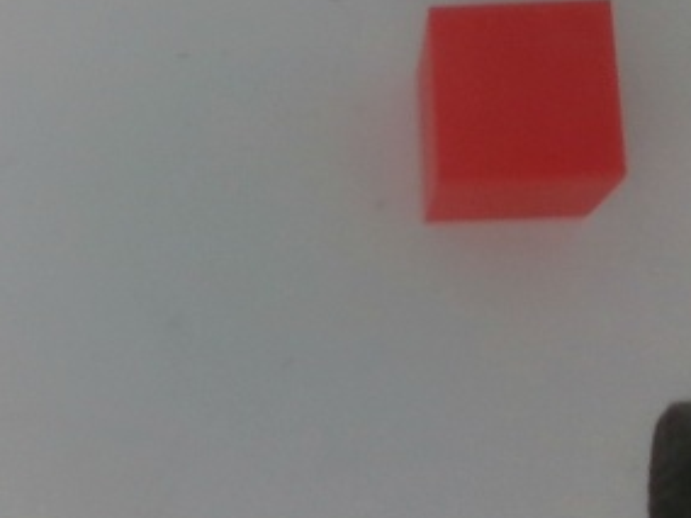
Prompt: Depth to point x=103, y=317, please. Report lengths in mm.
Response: 330 millimetres

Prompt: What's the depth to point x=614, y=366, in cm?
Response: 32.7 centimetres

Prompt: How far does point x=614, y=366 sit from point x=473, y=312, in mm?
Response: 43 millimetres

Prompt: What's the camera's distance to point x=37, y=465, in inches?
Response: 12.6 inches

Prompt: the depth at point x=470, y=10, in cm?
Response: 29.6 centimetres

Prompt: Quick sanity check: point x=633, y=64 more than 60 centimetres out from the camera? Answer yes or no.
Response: no

